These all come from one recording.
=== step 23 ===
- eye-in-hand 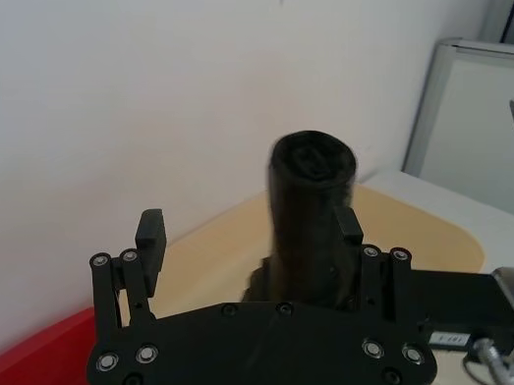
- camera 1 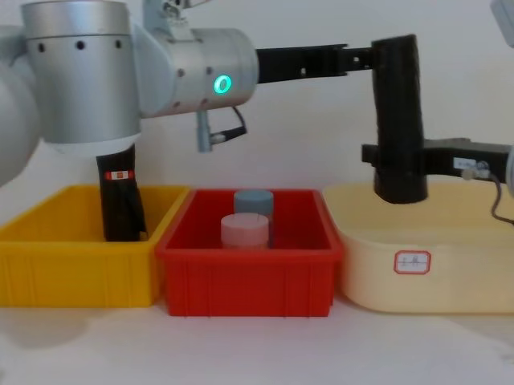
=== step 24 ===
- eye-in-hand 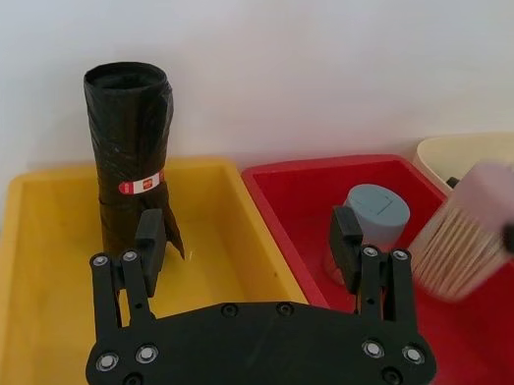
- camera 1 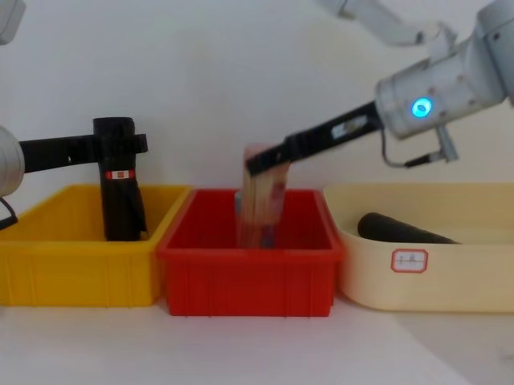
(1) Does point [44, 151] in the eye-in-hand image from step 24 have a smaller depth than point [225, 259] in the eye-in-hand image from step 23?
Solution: Yes
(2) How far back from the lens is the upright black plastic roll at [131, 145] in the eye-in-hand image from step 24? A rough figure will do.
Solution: 245 mm
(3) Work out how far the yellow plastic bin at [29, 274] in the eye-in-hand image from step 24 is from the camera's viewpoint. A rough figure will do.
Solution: 275 mm
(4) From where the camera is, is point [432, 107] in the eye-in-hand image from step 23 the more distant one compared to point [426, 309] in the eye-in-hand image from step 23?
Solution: Yes
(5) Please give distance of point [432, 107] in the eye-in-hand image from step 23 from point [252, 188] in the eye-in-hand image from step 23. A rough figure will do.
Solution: 522 mm
